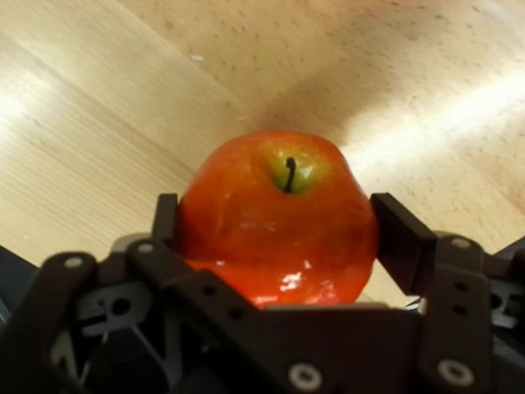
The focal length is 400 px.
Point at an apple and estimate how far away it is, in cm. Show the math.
Pixel: (290, 245)
Endpoints: (178, 218), (374, 218)
Size in the image = 374 - 178 = 196 px
True size: about 6.9 cm
Depth = focal length * true size / size in the image = 400 * 6.9 / 196 = 14.1 cm
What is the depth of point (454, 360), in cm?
6.9
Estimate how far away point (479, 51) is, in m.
0.158
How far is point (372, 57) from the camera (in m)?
0.164
